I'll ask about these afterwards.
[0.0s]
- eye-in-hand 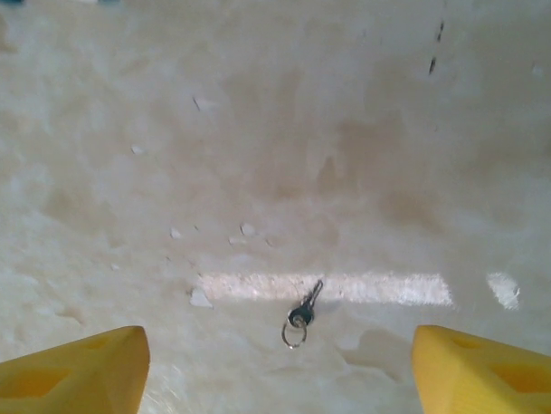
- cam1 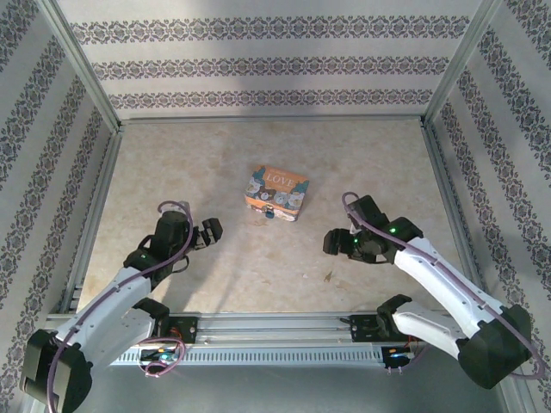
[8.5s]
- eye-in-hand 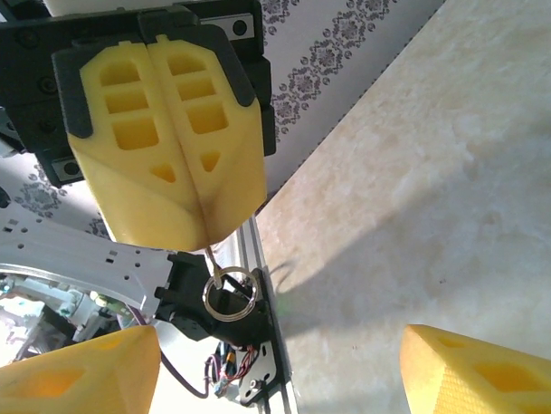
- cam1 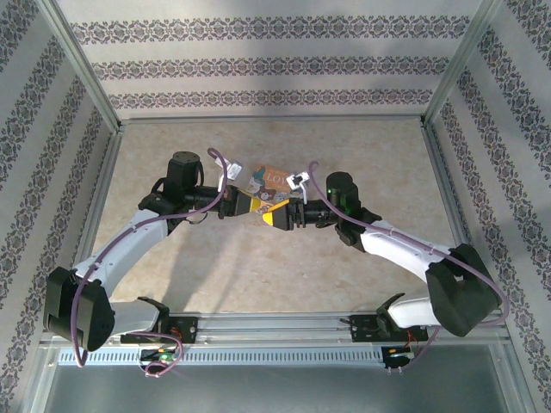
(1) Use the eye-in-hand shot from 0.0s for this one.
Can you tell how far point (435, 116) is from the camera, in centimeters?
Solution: approximately 15.9 cm
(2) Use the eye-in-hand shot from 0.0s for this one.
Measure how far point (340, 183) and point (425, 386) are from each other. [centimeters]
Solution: approximately 10.7 cm
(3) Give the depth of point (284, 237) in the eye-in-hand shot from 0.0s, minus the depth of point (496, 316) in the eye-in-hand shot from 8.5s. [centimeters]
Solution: -6.8 cm
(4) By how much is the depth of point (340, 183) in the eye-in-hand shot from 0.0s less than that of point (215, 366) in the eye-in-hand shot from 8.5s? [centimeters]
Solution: 32.6 cm
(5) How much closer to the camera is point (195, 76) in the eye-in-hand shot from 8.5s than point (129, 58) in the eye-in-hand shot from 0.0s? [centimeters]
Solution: 9.7 cm
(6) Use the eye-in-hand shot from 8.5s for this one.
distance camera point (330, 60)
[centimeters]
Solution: approximately 64.6 cm
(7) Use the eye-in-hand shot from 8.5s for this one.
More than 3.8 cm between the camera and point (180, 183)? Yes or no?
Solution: yes
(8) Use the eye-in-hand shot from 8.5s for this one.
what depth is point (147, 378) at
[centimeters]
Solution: approximately 8.6 cm
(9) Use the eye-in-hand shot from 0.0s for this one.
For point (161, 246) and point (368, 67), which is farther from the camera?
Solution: point (161, 246)
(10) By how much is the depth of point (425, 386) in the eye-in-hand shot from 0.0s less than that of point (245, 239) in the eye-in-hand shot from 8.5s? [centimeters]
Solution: 59.2 cm
